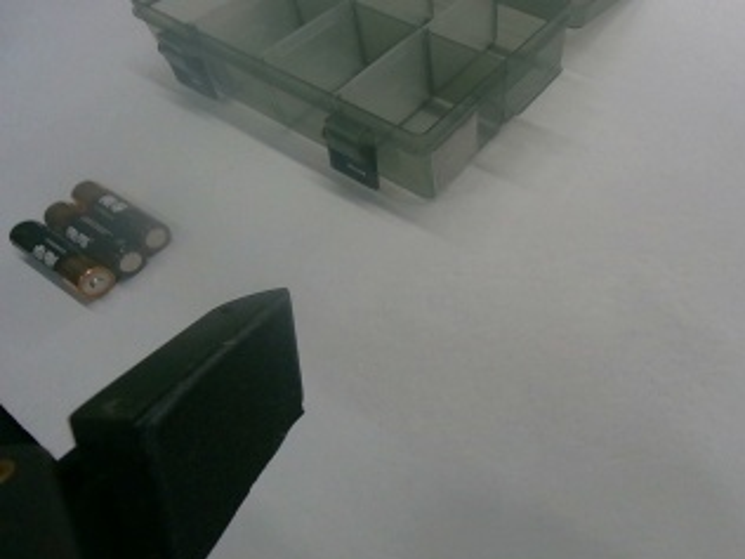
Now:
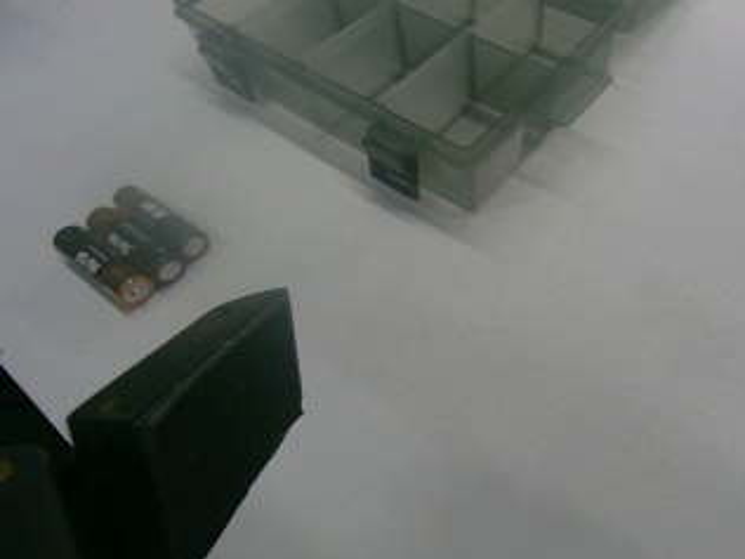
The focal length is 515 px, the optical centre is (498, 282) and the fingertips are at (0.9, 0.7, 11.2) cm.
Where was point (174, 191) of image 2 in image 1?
[134, 185]
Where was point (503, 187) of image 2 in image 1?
[461, 176]
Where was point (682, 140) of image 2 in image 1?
[632, 129]
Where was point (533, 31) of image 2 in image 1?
[489, 30]
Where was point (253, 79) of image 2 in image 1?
[214, 76]
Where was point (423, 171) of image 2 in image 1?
[381, 160]
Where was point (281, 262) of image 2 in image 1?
[245, 252]
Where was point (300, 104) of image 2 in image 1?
[262, 101]
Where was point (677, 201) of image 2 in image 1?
[629, 186]
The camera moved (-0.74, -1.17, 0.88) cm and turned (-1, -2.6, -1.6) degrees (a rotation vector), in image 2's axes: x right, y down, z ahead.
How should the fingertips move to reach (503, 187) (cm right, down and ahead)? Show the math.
In image 1: (461, 176)
Lens distortion: small
Corrected for the turn = (461, 176) rotated by (1, 2.6, 1.6) degrees = (487, 166)
Disparity in y = 166 - 187 = -21 px
Pixels from centre = 166 - 282 = -116 px
Depth = (focal length * move down - pixels from centre * move ahead) / disparity = (515 * (-1.17) - (-116) * 0.88) / (-21) = (-602.55 - (-102.08)) / (-21) = -500.47 / (-21) = 23.8 cm
Right of the camera = (x - centre x) * depth / focal length = (503 - 498) * 23.8 / 515 = 0.2 cm
Down from the camera = (y - centre y) * depth / focal length = (187 - 282) * 23.8 / 515 = -4.4 cm
From the fingertips = (right, down, depth) - fingertips = (0.2, -4.4, 23.8) - (0.9, 0.7, 11.2) = (-0.7, -5.1, 12.6) cm
Between the fingers? no
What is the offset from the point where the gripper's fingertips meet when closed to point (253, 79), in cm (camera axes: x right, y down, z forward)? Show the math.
In image 1: (214, 76)
Lens distortion: small
Corrected for the turn = (214, 76) rotated by (1, 2.6, 1.6) degrees = (248, 63)
Disparity in y = 63 - 79 = -16 px
Pixels from centre = 63 - 282 = -219 px
Depth = (focal length * move down - pixels from centre * move ahead) / disparity = (515 * (-1.17) - (-219) * 0.88) / (-16) = (-602.55 - (-192.72)) / (-16) = -409.83 / (-16) = 25.6 cm
Right of the camera: about -12.3 cm
Down from the camera: about -10.2 cm
From the fingertips = (right, down, depth) - fingertips = (-12.3, -10.2, 25.6) - (0.9, 0.7, 11.2) = (-13.2, -10.9, 14.4) cm
Between the fingers? no
